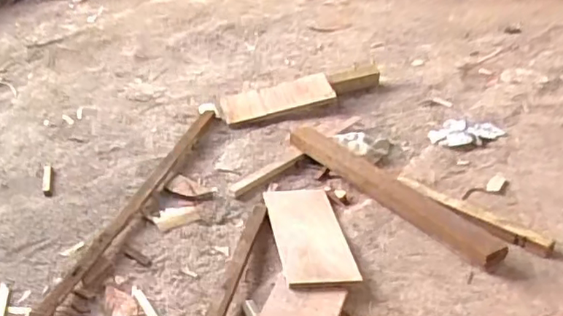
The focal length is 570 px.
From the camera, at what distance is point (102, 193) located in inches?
52.38

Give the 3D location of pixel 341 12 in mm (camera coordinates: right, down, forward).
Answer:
(196, -508, 2201)

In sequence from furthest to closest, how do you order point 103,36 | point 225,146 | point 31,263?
point 103,36
point 225,146
point 31,263

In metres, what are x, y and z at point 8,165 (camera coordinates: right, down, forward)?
(-0.745, 0.016, 1.465)

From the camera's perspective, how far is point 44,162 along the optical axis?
1443mm

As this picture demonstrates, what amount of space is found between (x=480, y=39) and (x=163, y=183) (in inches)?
46.30

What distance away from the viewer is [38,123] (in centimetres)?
166.2

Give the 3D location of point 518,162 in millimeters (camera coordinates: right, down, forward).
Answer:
(506, 20, 1372)

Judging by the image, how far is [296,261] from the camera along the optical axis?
105.5 centimetres

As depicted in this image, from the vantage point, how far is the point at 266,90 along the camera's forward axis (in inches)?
66.11

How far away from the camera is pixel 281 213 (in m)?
1.22

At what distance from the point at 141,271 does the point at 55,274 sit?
18.7 cm

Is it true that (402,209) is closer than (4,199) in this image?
Yes

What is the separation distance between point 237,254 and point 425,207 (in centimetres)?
39.4

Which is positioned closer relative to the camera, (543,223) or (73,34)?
(543,223)

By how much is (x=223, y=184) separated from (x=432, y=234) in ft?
1.54

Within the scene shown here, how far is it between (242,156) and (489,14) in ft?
3.73

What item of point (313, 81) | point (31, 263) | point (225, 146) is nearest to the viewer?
point (31, 263)

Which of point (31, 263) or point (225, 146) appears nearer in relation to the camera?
point (31, 263)

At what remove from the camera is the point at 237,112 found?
62.86 inches

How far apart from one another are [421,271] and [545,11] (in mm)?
1401

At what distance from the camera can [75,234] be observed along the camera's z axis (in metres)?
1.21

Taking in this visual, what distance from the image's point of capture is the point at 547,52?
1.90 metres
